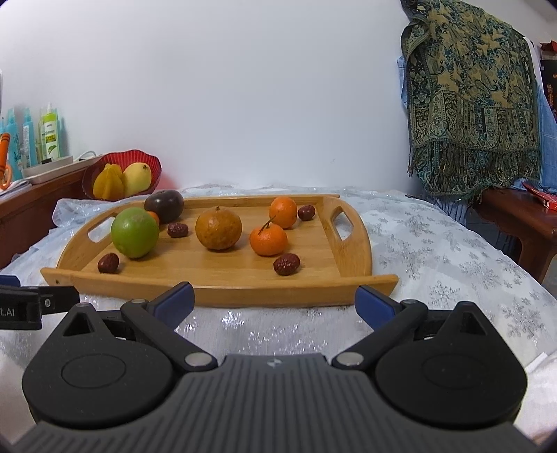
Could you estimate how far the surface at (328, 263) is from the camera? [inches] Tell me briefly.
It's roughly 10.4 in from the lens.

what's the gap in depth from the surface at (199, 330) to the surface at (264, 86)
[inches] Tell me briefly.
Looks like 17.6 in.

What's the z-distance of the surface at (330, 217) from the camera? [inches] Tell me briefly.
Depth: 14.0 in.

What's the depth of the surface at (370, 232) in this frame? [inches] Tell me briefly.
Estimated at 13.6 in.

